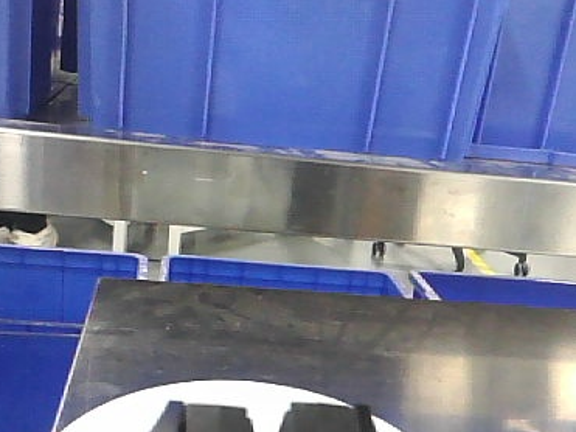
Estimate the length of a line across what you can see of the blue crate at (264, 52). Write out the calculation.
Actual size ≈ 31.8 cm
Edges: (79, 52), (491, 52)
Size in the image = 491 - 79 = 412 px
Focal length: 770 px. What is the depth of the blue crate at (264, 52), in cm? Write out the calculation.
Distance = focal length × actual size / size in the image = 770 × 31.8 / 412 = 59.4 cm
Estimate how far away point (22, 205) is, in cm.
56.9
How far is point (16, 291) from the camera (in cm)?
128.4
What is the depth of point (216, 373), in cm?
47.0
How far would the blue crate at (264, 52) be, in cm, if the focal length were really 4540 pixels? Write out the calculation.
Distance = focal length × actual size / size in the image = 4540 × 31.8 / 412 = 350.4 cm
